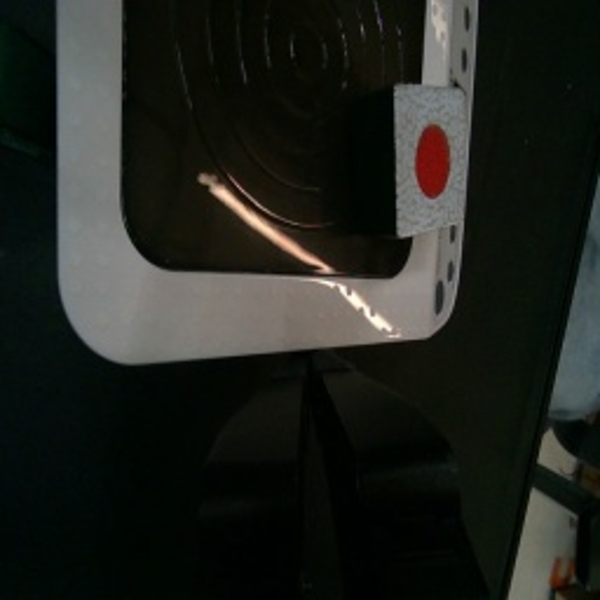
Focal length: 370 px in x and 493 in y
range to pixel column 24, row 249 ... 12.7 centimetres.
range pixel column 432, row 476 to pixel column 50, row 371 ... 13.2 centimetres.
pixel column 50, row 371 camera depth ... 13.3 centimetres.
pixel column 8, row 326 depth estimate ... 12.6 centimetres.
